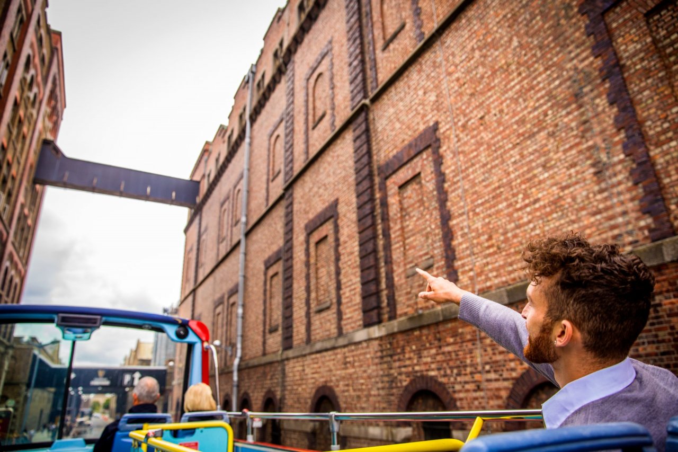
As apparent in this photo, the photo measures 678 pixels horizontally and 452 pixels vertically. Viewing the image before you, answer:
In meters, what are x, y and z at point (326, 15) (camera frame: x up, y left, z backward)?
(6.63, 0.39, -13.98)

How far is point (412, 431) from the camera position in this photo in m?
7.91

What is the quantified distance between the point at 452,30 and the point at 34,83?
24048mm

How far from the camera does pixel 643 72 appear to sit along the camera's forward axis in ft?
18.6

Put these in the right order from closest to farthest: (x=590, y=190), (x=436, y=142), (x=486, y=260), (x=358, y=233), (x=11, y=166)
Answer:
(x=590, y=190) < (x=486, y=260) < (x=436, y=142) < (x=358, y=233) < (x=11, y=166)

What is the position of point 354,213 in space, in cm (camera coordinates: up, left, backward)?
(31, -37, -1078)

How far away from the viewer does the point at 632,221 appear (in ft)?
18.2

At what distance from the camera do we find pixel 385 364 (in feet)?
28.7

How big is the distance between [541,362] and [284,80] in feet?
55.2

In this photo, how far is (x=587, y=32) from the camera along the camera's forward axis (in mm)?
6359

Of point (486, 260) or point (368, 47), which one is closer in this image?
point (486, 260)

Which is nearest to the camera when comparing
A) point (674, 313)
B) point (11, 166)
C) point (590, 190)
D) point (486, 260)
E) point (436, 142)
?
point (674, 313)

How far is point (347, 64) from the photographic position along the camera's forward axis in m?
12.3

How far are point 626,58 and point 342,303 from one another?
733cm

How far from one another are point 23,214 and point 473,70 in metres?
26.7

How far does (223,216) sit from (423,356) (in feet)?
54.6

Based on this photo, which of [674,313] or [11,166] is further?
[11,166]

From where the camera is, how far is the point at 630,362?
1340 mm

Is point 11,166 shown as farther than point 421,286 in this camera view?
Yes

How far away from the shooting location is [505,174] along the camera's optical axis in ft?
23.6

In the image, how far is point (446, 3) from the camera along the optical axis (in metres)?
9.07

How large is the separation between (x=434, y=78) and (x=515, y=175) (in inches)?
122

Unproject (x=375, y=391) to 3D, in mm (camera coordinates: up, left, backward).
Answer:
(-3302, -725, -8883)
